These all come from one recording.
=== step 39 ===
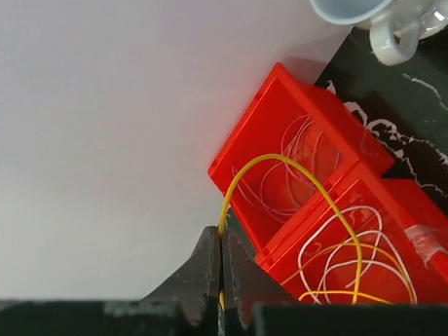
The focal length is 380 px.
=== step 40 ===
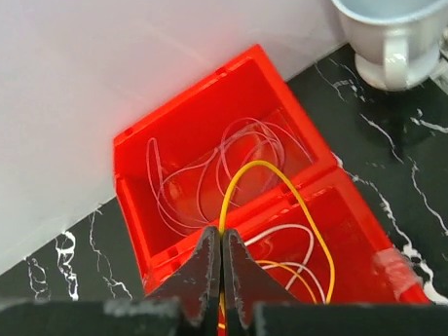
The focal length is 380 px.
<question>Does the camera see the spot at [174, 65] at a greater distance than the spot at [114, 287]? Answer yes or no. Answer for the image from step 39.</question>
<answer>No</answer>
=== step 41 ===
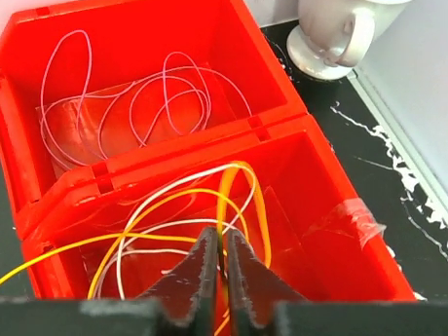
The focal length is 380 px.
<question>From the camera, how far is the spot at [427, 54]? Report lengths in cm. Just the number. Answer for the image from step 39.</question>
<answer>31</answer>
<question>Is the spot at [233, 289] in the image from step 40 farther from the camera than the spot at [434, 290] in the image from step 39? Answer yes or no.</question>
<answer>No</answer>
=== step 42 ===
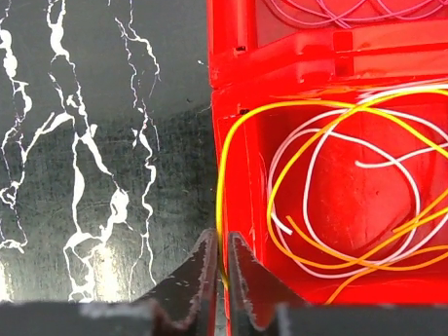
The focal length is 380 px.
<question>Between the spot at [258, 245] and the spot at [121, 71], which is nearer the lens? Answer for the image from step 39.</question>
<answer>spot at [121, 71]</answer>
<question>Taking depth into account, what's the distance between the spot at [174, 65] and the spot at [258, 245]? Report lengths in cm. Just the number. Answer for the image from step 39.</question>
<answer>20</answer>
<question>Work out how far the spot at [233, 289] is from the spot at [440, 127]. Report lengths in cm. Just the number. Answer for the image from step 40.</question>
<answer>27</answer>
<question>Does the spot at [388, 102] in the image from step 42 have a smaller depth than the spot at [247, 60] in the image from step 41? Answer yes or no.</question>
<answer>Yes</answer>
